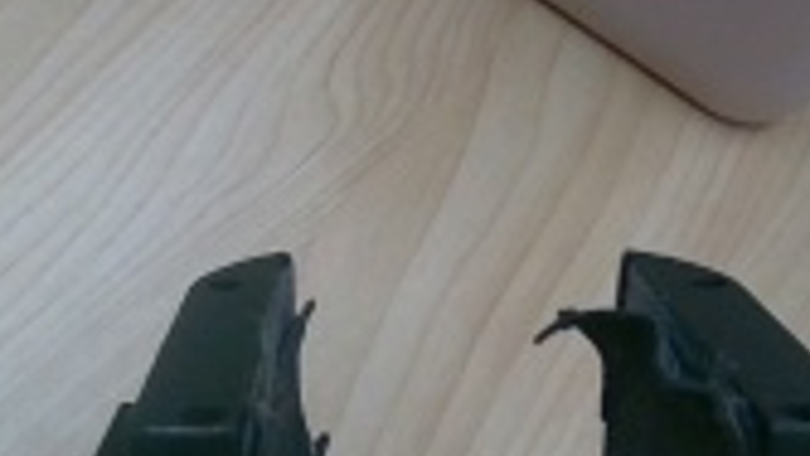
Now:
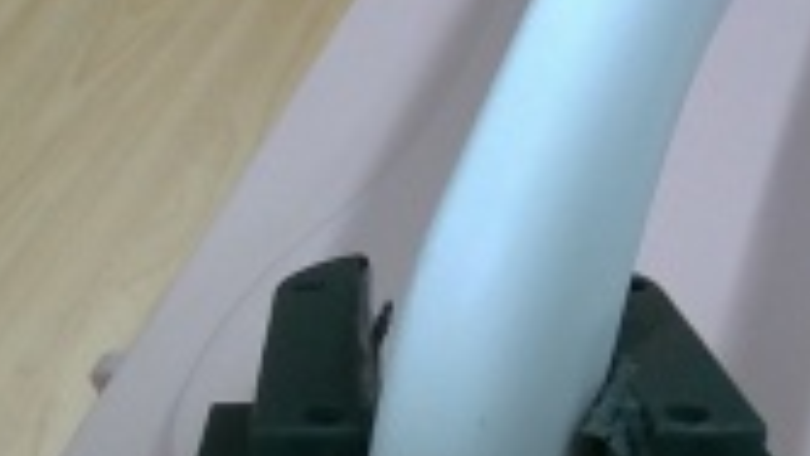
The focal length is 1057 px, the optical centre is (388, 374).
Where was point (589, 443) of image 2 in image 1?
on the gripper
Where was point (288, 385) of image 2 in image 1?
on the gripper
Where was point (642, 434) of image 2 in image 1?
on the gripper
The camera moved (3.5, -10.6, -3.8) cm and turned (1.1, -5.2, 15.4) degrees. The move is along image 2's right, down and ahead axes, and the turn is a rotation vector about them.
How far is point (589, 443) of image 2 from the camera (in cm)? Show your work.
Same point in image 1: it moves with the camera, so can't triangulate
Depth by eye ≈ 9.1 cm
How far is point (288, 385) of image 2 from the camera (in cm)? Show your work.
Same point in image 1: it moves with the camera, so can't triangulate
Depth by eye ≈ 9.2 cm
